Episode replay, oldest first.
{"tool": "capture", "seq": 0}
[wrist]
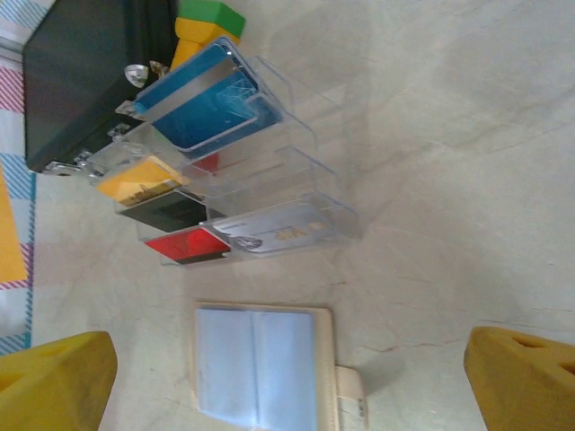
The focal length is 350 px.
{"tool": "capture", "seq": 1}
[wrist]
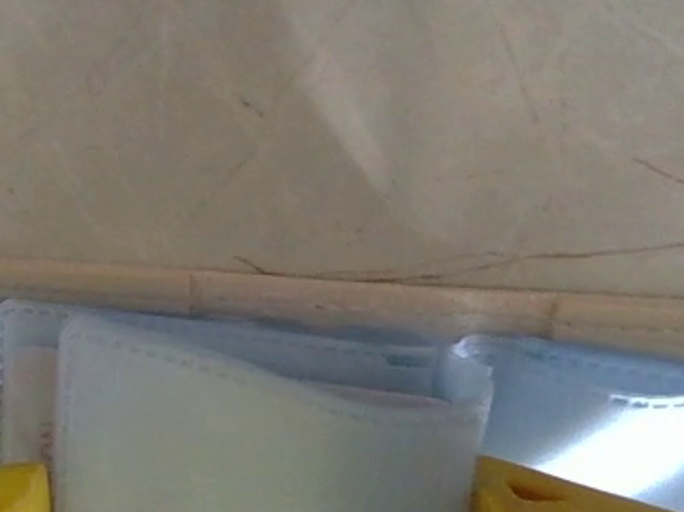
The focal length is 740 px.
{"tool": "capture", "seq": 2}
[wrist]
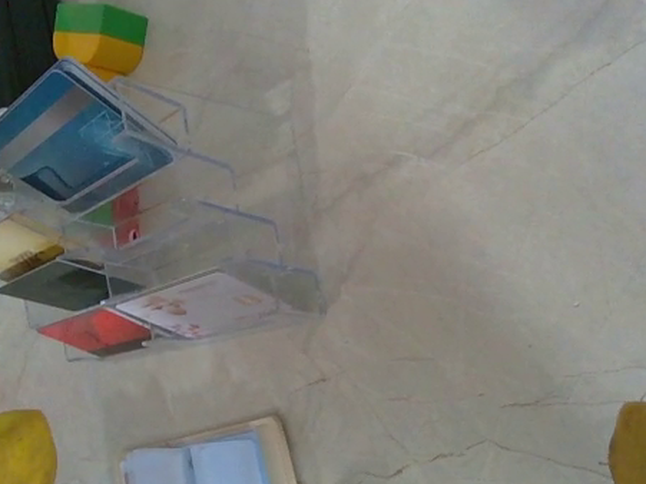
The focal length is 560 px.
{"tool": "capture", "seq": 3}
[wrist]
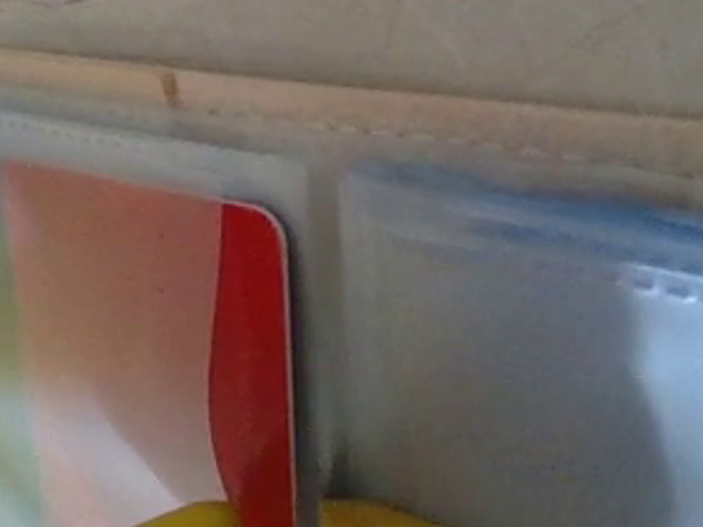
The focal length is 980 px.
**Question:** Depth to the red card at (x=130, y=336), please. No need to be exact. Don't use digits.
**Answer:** ten centimetres

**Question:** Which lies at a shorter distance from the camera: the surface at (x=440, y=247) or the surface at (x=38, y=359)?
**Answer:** the surface at (x=440, y=247)

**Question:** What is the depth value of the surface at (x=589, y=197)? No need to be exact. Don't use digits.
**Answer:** seven centimetres

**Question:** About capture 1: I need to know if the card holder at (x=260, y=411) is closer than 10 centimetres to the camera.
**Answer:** yes

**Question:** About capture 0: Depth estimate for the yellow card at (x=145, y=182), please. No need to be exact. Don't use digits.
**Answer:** twenty-eight centimetres

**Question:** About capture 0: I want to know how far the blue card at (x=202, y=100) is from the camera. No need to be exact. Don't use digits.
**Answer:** twenty-one centimetres

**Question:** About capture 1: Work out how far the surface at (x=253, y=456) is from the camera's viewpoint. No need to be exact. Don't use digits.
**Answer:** eight centimetres

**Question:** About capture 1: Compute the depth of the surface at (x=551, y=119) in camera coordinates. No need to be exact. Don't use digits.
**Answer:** nine centimetres

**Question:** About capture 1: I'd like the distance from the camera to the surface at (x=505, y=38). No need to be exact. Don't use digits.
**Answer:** eight centimetres

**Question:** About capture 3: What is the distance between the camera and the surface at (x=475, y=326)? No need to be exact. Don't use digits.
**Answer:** eight centimetres

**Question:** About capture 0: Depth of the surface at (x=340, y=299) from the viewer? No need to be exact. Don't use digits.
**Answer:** twenty-six centimetres

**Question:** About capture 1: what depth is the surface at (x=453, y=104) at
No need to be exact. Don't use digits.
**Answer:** nine centimetres

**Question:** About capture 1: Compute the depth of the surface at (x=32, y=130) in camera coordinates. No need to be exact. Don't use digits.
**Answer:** eight centimetres

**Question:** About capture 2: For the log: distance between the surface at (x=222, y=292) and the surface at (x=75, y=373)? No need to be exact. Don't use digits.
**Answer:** twenty-three centimetres

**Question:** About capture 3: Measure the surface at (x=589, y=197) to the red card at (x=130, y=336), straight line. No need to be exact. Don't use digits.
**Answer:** five centimetres

